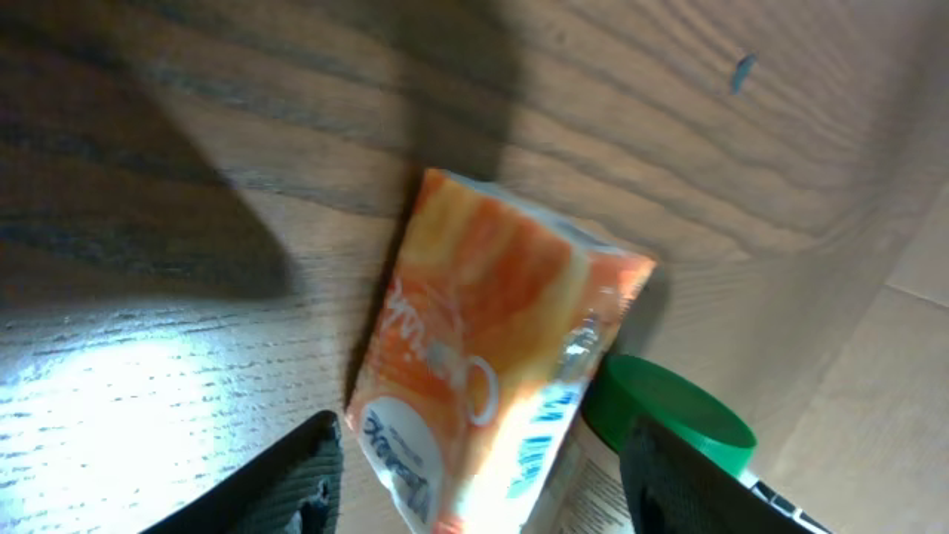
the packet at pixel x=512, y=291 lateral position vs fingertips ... right: 0.7 centimetres
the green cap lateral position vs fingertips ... right: 6.2 centimetres
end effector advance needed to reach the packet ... 0.6 centimetres
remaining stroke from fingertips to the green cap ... 7.7 centimetres
